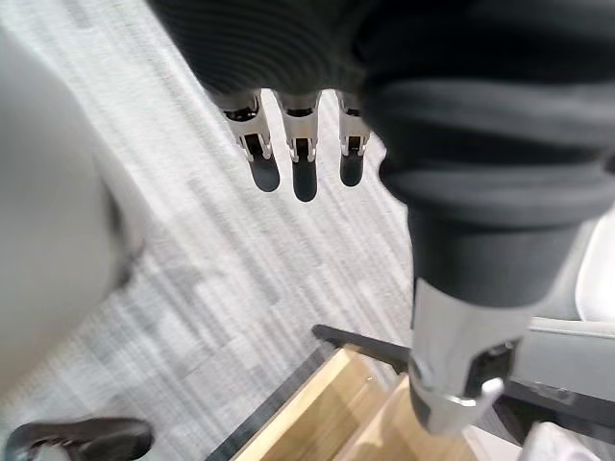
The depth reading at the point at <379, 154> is 34.1 in.
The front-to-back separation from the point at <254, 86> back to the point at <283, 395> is 21.0 in.
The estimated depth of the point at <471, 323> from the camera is 2.5 in.
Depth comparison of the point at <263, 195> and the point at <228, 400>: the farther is the point at <263, 195>.
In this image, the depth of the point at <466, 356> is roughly 2.8 in.
